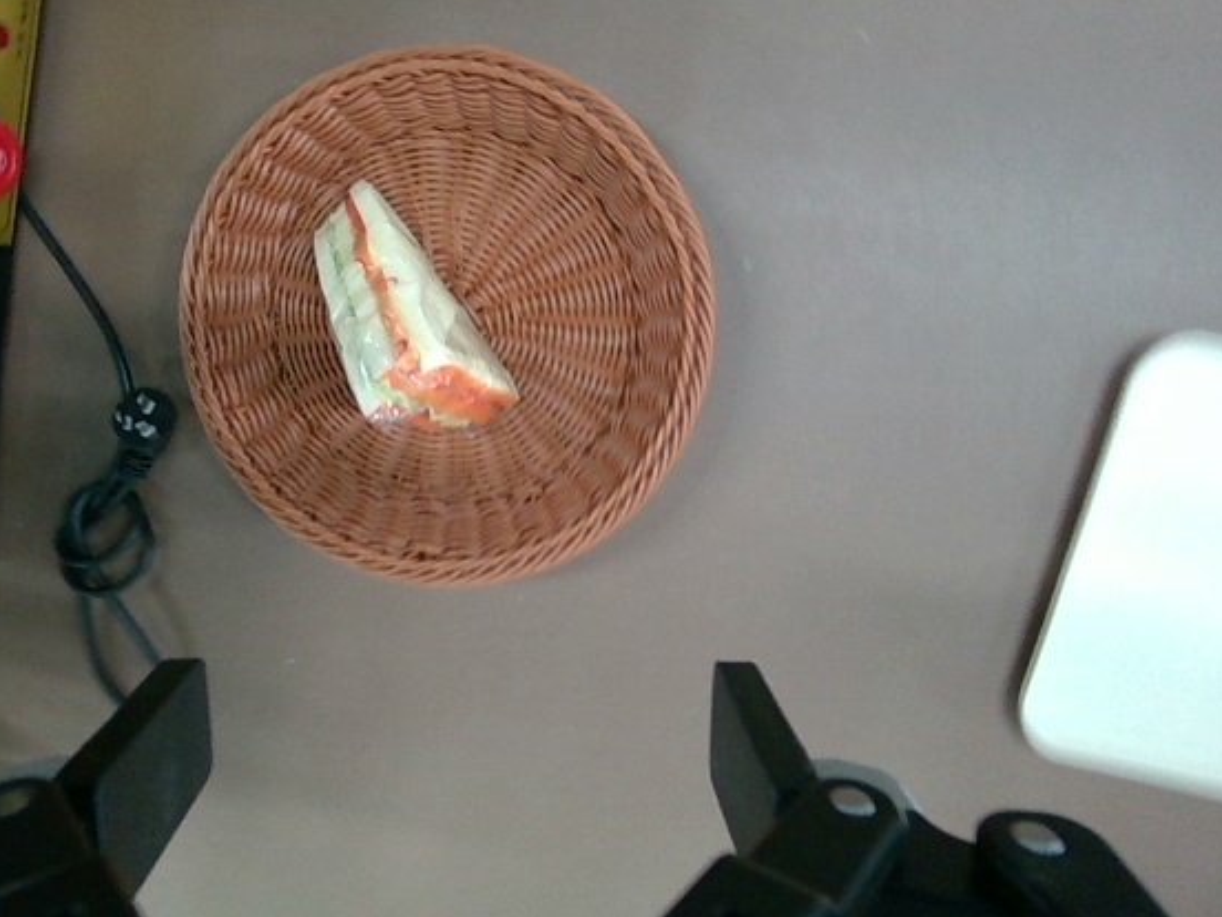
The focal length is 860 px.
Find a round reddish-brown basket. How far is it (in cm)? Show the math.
Location: (552, 215)
Edges: (447, 47), (447, 583)
Span in pixels = 583 - 47 = 536 px
True span ≈ 28.8 cm
Depth = focal length × true span / span in pixels = 860 × 28.8 / 536 = 46.2 cm
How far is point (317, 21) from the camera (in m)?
0.494
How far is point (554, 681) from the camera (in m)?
0.551
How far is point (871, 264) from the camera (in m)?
0.496
